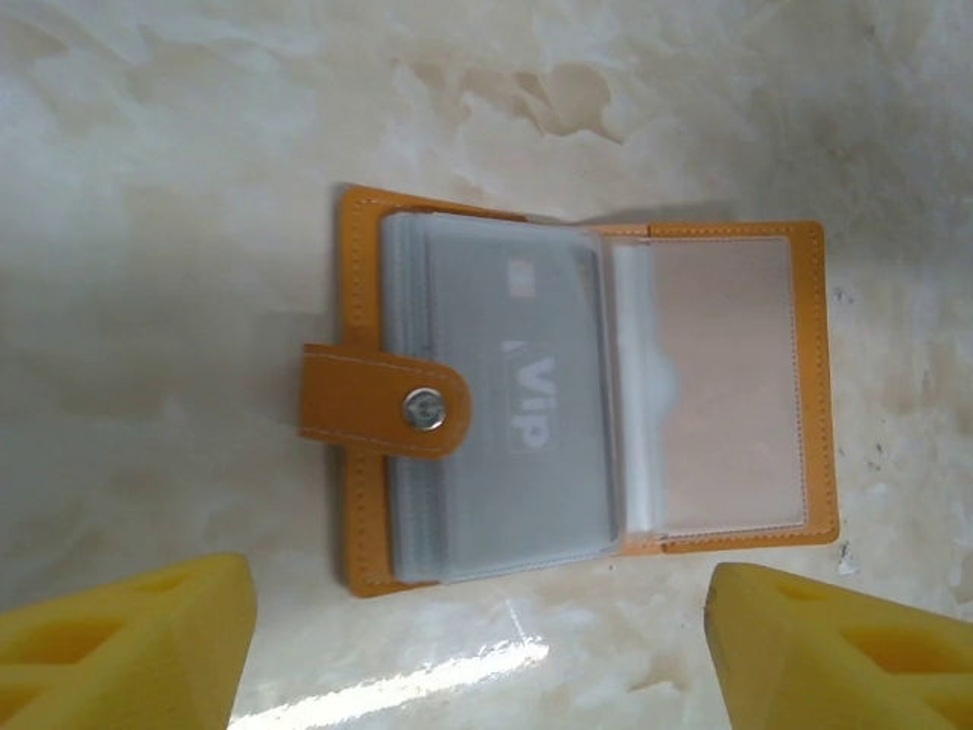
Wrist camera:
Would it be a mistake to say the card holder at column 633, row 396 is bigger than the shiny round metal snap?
no
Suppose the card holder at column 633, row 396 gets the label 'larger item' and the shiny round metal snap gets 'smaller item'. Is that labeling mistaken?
no
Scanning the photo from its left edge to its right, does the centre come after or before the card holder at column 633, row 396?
before
